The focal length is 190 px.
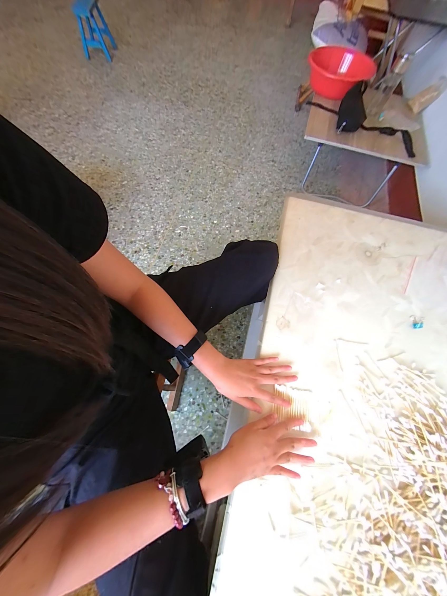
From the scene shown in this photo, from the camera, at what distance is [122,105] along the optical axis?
53.37 inches

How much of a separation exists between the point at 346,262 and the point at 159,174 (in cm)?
112.6

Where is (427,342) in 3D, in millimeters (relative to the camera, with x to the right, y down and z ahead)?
(455, 100, 426)

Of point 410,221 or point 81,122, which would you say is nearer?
point 410,221

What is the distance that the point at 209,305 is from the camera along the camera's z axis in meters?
0.42

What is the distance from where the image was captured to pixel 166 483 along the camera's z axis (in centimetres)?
25.8

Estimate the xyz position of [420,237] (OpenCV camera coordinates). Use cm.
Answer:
(54.2, -16.7, 52.4)

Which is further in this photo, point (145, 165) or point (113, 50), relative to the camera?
point (113, 50)

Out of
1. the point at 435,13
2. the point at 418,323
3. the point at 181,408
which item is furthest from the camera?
the point at 435,13

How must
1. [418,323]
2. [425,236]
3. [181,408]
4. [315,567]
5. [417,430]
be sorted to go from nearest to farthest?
[315,567], [417,430], [418,323], [425,236], [181,408]

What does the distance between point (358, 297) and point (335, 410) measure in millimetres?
257

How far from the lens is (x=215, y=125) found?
53.42 inches

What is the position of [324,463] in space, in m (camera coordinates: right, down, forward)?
(0.179, 0.296, 0.340)

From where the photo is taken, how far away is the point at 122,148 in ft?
3.88

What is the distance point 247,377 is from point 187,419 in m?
0.49

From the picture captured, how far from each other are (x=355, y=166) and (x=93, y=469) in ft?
5.66

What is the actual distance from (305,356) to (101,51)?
2548mm

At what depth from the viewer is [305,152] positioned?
1.28 meters

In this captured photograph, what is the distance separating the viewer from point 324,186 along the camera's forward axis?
3.839 feet

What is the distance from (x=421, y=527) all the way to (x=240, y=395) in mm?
342

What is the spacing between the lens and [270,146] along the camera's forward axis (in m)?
1.27

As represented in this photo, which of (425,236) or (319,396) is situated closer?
(319,396)

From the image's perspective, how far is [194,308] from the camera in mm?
427
